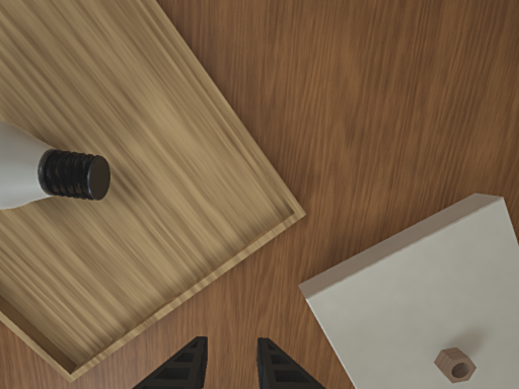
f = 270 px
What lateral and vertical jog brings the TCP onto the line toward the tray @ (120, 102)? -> 0.069 m to the left, then 0.124 m up
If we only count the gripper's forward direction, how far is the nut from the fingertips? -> 0.043 m
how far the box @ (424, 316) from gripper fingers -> 0.141 m
